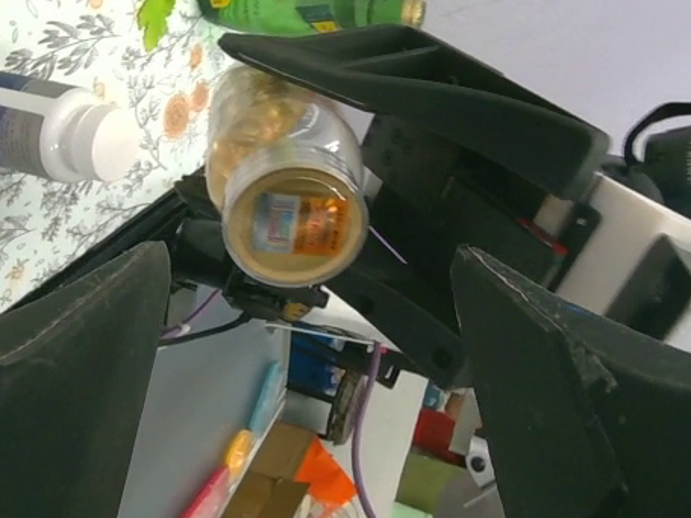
Side offset from my fingertips to the pill bottle at x=40, y=127? Roughly is fine. Tell me briefly.
Answer:
Looks like 5 inches to the left.
What is the forward (approach-axis) distance from the jaw tips to the pill bottle at x=40, y=127? Roughly is fine. Tell me briefly.
Answer:
Estimated 5 inches.
What's the spacing between the jaw tips and the gold cap? Roughly is fine. Tell me briefly.
Answer:
14 inches away.
